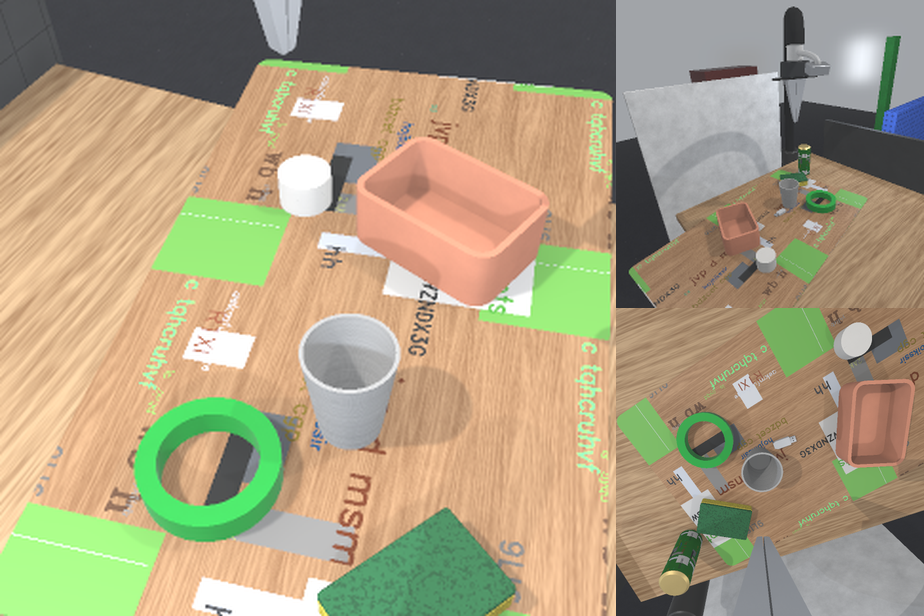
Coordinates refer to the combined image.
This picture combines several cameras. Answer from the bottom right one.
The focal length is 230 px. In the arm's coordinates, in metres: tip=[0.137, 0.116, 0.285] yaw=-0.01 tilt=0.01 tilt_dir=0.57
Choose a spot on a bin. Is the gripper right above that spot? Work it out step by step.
Bin: pixel (874, 422)
Going straight down, the gripper lands at: (753, 456)
Error right in the image ≈ 0.241 m
Error up in the image ≈ 0.044 m
Image right, in the arm's axes = (cos(yaw), sin(yaw)) = (cos(-0.01), sin(-0.01)) = (1.000, -0.010)
Image up, in the arm's axes = (-sin(yaw), cos(yaw)) = (0.010, 1.000)
Move = error right × image right + error up × image up = 0.241 × (1.000, -0.010) + 0.044 × (0.010, 1.000) = (0.241, 0.042) m
Goal = tip + move = (0.137, 0.116) + (0.241, 0.042) = (0.378, 0.158) m
Distance to move = √(0.241² + 0.042²) = 0.245 m
Lined up (within 0.02 m)? 0.245 ≥ 0.02, so no
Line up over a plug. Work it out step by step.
Plug: pixel (784, 442)
Going straight down, the gripper lands at: (753, 456)
Error right in the image ≈ 0.064 m
Error up in the image ≈ 0.008 m
Image right, in the arm's axes = (cos(yaw), sin(yaw)) = (cos(-0.01), sin(-0.01)) = (1.000, -0.010)
Image up, in the arm's axes = (-sin(yaw), cos(yaw)) = (0.010, 1.000)
Move = error right × image right + error up × image up = 0.064 × (1.000, -0.010) + 0.008 × (0.010, 1.000) = (0.064, 0.007) m
Goal = tip + move = (0.137, 0.116) + (0.064, 0.007) = (0.201, 0.123) m
Distance to move = √(0.064² + 0.007²) = 0.064 m
Lined up already (within 0.02 m)? 0.064 ≥ 0.02, so no
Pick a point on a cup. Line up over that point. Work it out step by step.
Cup: pixel (761, 470)
Going straight down, the gripper lands at: (753, 456)
Error right in the image ≈ 0.019 m
Error up in the image ≈ -0.050 m
Image right, in the arm's axes = (cos(yaw), sin(yaw)) = (cos(-0.01), sin(-0.01)) = (1.000, -0.010)
Image up, in the arm's axes = (-sin(yaw), cos(yaw)) = (0.010, 1.000)
Move = error right × image right + error up × image up = 0.019 × (1.000, -0.010) + (-0.050) × (0.010, 1.000) = (0.018, -0.050) m
Goal = tip + move = (0.137, 0.116) + (0.018, -0.050) = (0.155, 0.066) m
Distance to move = √(0.018² + (-0.050)²) = 0.053 m
Lined up already (within 0.02 m)? 0.053 ≥ 0.02, so no
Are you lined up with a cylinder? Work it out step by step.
Cylinder: pixel (853, 341)
Going straight down, the gripper lands at: (753, 456)
Error right in the image ≈ 0.168 m
Error up in the image ≈ 0.184 m
Image right, in the arm's axes = (cos(yaw), sin(yaw)) = (cos(-0.01), sin(-0.01)) = (1.000, -0.010)
Image up, in the arm's axes = (-sin(yaw), cos(yaw)) = (0.010, 1.000)
Move = error right × image right + error up × image up = 0.168 × (1.000, -0.010) + 0.184 × (0.010, 1.000) = (0.170, 0.182) m
Goal = tip + move = (0.137, 0.116) + (0.170, 0.182) = (0.307, 0.298) m
Distance to move = √(0.170² + 0.182²) = 0.249 m
Lined up (within 0.02 m)? 0.249 ≥ 0.02, so no
